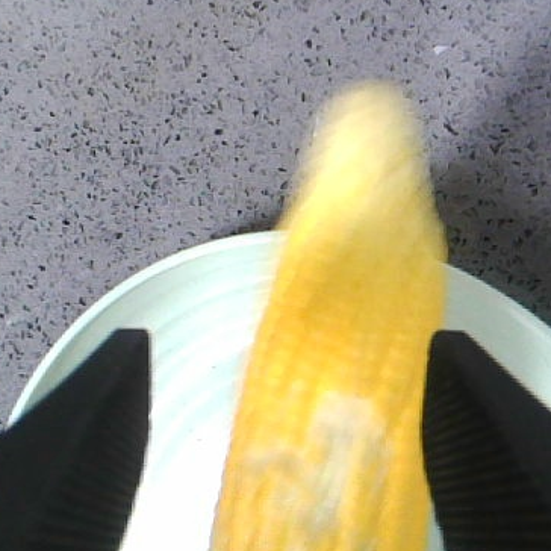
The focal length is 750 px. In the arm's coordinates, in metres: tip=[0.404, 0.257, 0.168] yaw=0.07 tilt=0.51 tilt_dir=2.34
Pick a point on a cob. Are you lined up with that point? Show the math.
Cob: pixel (324, 500)
Going straight down, the gripper lands at: (355, 342)
Gap right in the image ≈ -0.006 m
Gap up in the image ≈ -0.034 m
Image right, in the arm's axes = (cos(yaw), sin(yaw)) = (cos(0.07), sin(0.07)) = (0.998, 0.070)
Image up, in the arm's axes = (-sin(yaw), cos(yaw)) = (-0.070, 0.998)
Move = gap right × image right + gap up × image up = -0.006 × (0.998, 0.070) + (-0.034) × (-0.070, 0.998) = (-0.004, -0.034) m
Goal = tip + move = (0.404, 0.257) + (-0.004, -0.034) = (0.400, 0.223) m
Length of the move = √((-0.004)² + (-0.034)²) = 0.034 m
Lined up (within 0.02 m)? 0.034 ≥ 0.02, so no
